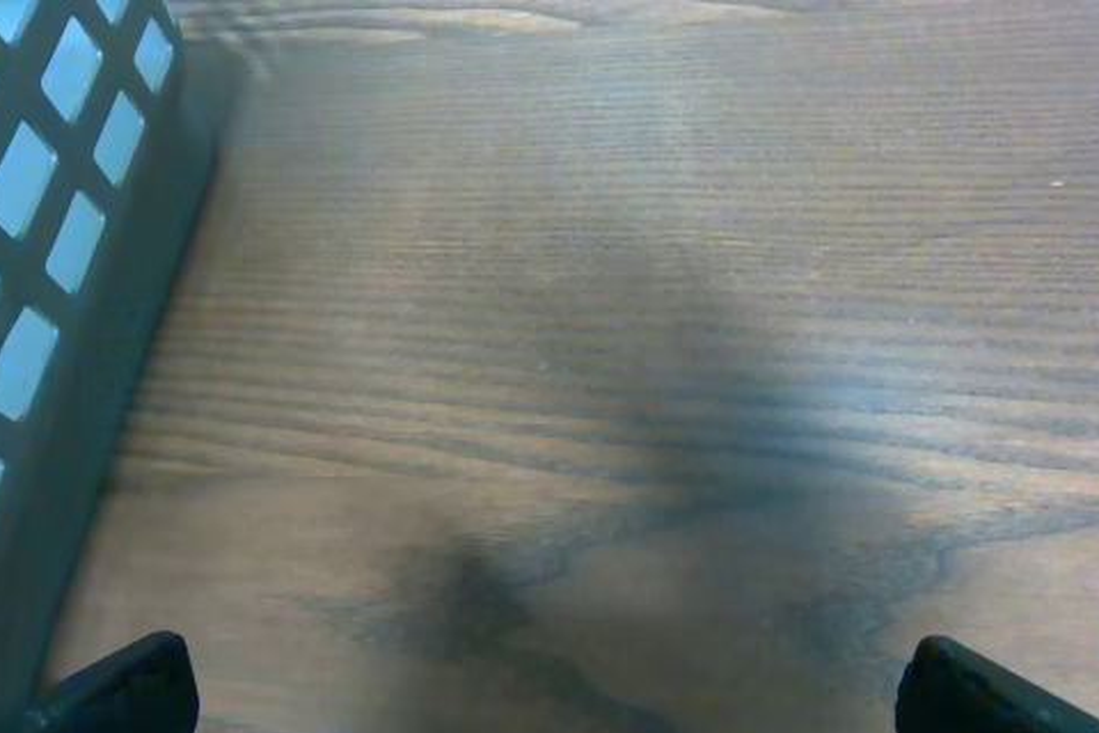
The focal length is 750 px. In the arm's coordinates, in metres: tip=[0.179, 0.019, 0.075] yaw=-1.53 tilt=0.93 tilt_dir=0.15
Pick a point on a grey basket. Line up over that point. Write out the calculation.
Grey basket: pixel (10, 152)
Going straight down, the gripper lands at: (583, 724)
Offset right in the picture ≈ -0.120 m
Offset up in the picture ≈ 0.111 m
Picture right, in the arm's axes = (cos(yaw), sin(yaw)) = (cos(-1.53), sin(-1.53)) = (0.041, -0.999)
Picture up, in the arm's axes = (-sin(yaw), cos(yaw)) = (0.999, 0.041)
Move = offset right × picture right + offset up × picture up = -0.120 × (0.041, -0.999) + 0.111 × (0.999, 0.041) = (0.106, 0.124) m
Goal = tip + move = (0.179, 0.019) + (0.106, 0.124) = (0.285, 0.143) m
Length of the move = √(0.106² + 0.124²) = 0.163 m
Lined up before moving (within 0.02 m)? 0.163 ≥ 0.02, so no
